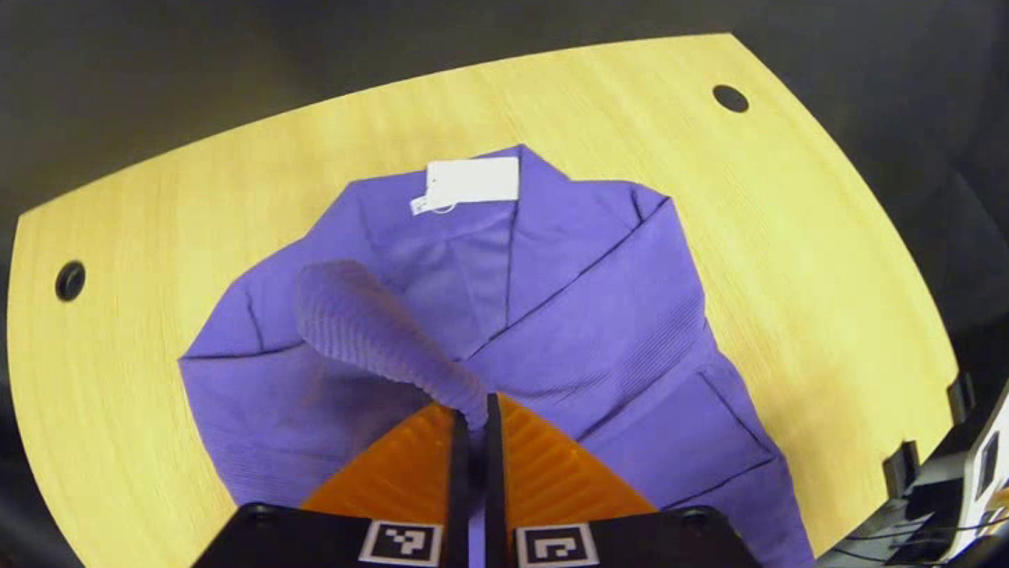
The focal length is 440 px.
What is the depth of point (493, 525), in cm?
7.4
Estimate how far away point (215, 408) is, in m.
0.30
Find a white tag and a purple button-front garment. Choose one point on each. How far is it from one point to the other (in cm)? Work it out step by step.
White tag: at (475, 180), depth ≈ 44.3 cm
Purple button-front garment: at (525, 298), depth ≈ 38.3 cm
Difference in the image plane ≈ 13.2 cm
Depth difference = 44.3 - 38.3 = 6.0 cm
Distance = √(difference in the image plane² + depth difference²) = √(13.2² + 6.0²) = 14.5 cm
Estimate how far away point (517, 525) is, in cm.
7.2
